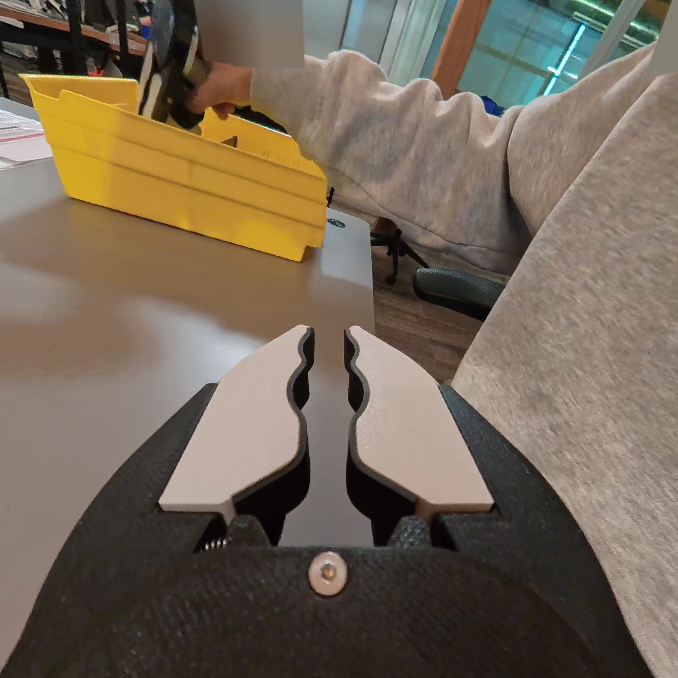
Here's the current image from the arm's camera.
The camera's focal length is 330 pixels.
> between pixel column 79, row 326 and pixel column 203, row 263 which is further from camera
Pixel column 203, row 263.
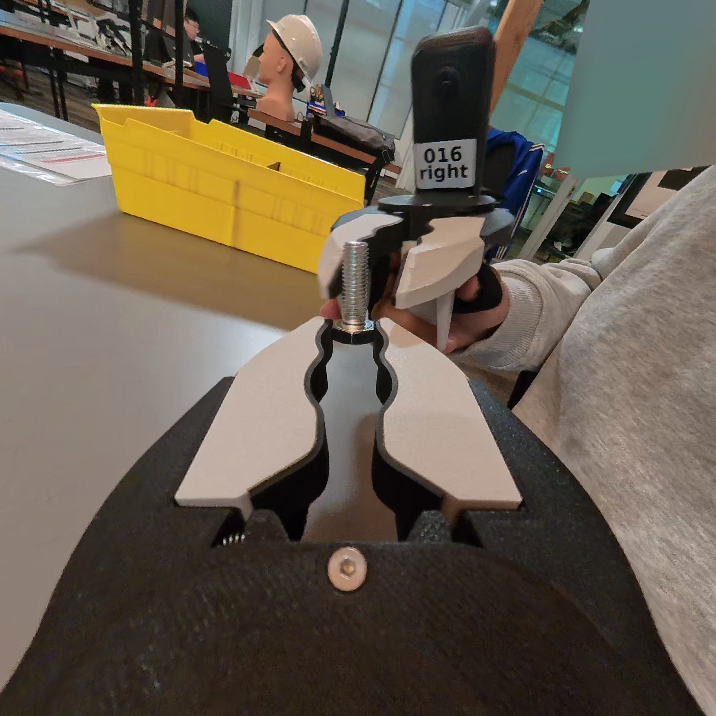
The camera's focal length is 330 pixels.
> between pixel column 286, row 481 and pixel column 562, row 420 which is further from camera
Pixel column 562, row 420.
